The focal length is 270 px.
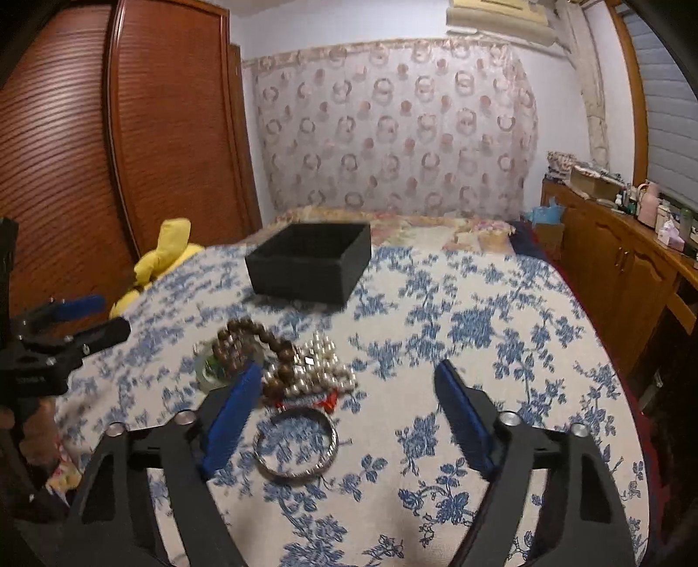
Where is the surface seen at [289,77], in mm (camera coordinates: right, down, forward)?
(-488, -1801, 1662)

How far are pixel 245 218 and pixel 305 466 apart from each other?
1467mm

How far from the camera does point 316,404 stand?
0.640 ft

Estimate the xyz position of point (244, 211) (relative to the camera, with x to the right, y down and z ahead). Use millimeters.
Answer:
(-577, -466, 1386)

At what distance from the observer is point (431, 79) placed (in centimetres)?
146.1

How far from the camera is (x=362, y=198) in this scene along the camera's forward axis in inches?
83.94

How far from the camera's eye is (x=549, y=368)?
0.623 ft

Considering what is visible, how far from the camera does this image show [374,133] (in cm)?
181.9

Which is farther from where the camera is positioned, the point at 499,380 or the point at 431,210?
the point at 431,210

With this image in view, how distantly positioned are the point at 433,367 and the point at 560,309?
0.640 ft

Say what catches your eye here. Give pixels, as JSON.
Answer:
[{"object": "silver bangle", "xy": [297, 443]}]

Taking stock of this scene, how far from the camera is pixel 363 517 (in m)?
0.12

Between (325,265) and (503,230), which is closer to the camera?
(325,265)

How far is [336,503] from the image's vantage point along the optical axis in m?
0.13

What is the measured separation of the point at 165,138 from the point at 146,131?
0.364 feet

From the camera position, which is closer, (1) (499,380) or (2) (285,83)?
(1) (499,380)

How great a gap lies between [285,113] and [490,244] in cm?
190.8

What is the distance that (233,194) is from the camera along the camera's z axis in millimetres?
1267
